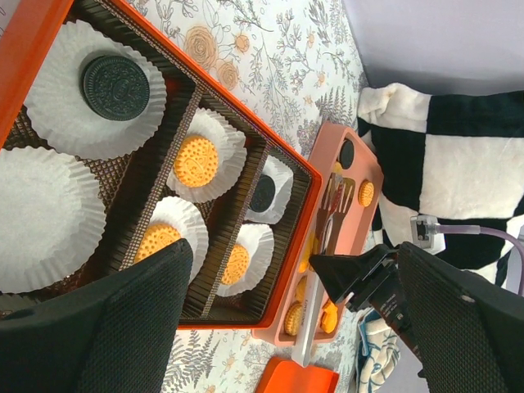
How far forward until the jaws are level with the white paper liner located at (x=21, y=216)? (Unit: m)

The white paper liner located at (x=21, y=216): 0.06m.

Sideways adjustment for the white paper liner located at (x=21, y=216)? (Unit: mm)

Should be 180mm left.

